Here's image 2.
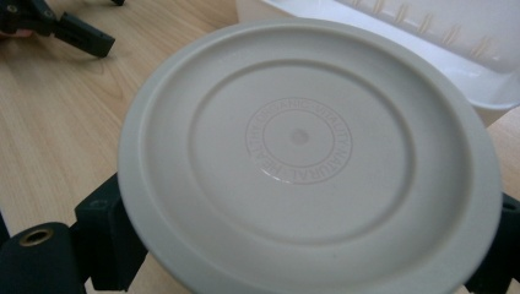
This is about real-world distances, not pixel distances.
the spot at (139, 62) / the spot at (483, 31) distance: 12 inches.
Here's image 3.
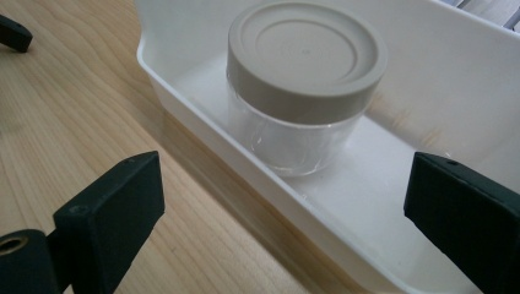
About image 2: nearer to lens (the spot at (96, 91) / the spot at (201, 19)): The spot at (96, 91).
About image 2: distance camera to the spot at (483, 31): 9 inches.
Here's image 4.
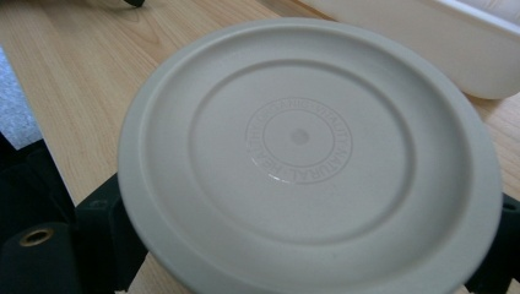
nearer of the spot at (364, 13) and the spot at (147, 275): The spot at (147, 275).
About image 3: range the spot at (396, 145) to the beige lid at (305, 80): 5 inches.
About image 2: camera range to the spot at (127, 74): 9 inches.
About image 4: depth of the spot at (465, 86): 7 inches.
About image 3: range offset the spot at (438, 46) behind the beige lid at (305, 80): 2 inches.
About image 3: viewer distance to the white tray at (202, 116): 6 inches.
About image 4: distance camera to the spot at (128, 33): 9 inches.
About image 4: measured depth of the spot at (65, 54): 8 inches.
